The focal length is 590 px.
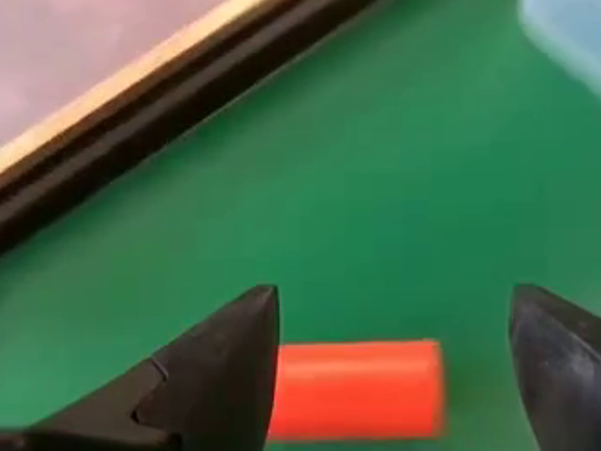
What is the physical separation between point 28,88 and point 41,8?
192 millimetres

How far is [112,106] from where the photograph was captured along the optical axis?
23.5 cm

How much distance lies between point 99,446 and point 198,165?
0.659 ft

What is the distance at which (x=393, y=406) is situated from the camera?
0.569 feet

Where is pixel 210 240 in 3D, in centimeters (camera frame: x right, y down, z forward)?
(-3.4, 0.5, 23.0)

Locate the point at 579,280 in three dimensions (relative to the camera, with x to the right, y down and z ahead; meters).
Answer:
(0.099, 0.019, 0.202)

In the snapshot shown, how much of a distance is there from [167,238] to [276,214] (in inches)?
1.71

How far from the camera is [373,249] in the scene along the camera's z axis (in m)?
0.218

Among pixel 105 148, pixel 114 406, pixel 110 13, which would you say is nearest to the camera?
pixel 114 406

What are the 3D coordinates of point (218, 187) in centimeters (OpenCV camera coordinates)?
(-3.2, -1.5, 23.6)

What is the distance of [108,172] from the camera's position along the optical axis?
0.793 ft

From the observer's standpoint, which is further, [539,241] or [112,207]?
[112,207]

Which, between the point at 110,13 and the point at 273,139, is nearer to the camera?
the point at 273,139

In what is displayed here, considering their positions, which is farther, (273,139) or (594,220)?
(273,139)

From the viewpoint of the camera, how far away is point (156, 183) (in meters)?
0.241

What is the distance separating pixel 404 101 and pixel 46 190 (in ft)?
0.470

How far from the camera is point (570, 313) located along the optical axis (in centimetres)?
9.0

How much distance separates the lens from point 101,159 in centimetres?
23.7

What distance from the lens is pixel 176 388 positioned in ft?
0.222

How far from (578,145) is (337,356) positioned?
123 mm

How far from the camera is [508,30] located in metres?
0.235

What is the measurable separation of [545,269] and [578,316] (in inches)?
4.93

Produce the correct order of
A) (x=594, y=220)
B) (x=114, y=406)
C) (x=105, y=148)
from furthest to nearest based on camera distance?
(x=105, y=148)
(x=594, y=220)
(x=114, y=406)
